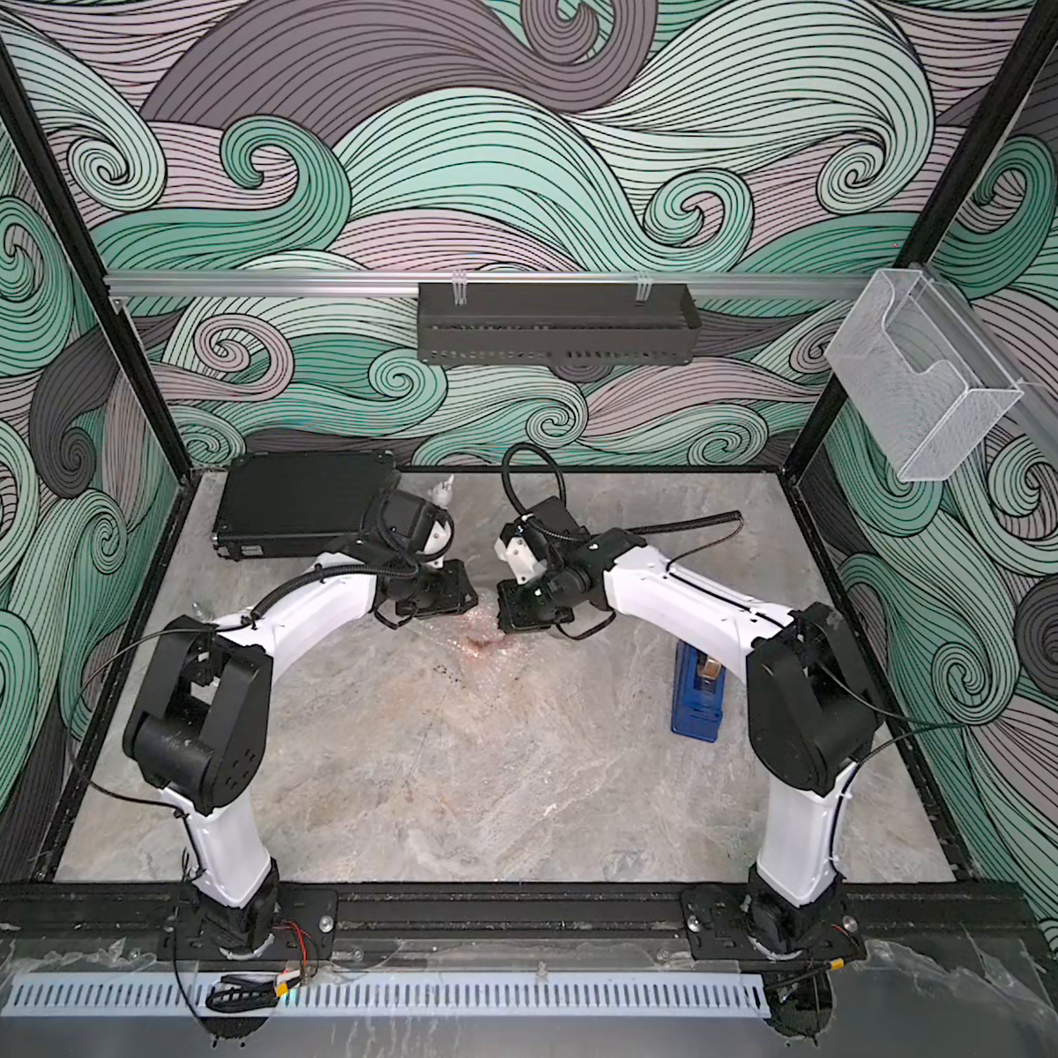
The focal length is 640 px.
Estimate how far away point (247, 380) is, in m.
1.128
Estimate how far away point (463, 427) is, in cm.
120.7
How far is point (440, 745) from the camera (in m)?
0.894
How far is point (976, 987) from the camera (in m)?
0.706
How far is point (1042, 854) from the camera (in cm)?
74.7
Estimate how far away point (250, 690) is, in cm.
47.1
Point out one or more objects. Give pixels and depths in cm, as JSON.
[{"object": "orange ceramic mug", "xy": [476, 642], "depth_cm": 88.2}, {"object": "blue tape dispenser", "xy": [696, 710], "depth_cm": 85.8}, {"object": "black base rail", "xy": [28, 923], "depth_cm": 76.1}, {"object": "small pink white figurine", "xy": [441, 494], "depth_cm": 109.8}, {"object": "black hard case", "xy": [280, 493], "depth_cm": 113.4}, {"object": "white slotted cable duct", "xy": [26, 994], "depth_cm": 70.9}]
